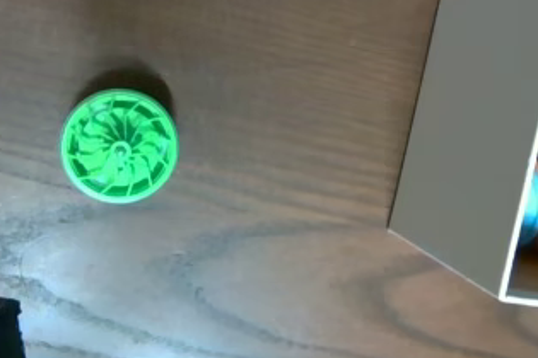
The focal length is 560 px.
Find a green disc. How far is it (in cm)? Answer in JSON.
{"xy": [116, 145], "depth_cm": 24.7}
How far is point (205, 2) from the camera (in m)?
0.276
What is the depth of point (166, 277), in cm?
28.6
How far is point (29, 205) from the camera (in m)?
0.264
